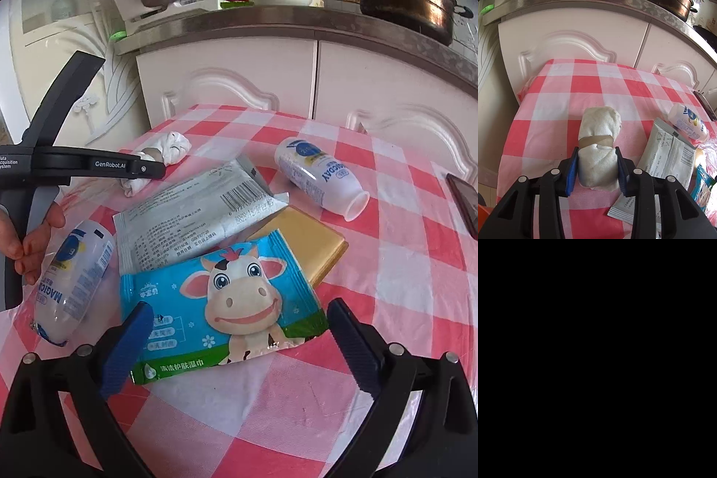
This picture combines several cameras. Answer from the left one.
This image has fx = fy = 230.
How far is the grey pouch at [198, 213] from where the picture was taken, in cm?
Maybe 17 centimeters.
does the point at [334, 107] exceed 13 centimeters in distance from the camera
yes
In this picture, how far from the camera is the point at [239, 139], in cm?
That's 28 centimeters.
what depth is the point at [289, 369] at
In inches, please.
The depth is 4 inches.
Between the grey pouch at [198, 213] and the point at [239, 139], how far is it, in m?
That's roughly 0.16 meters.
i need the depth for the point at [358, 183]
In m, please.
Somewhere near 0.16 meters.
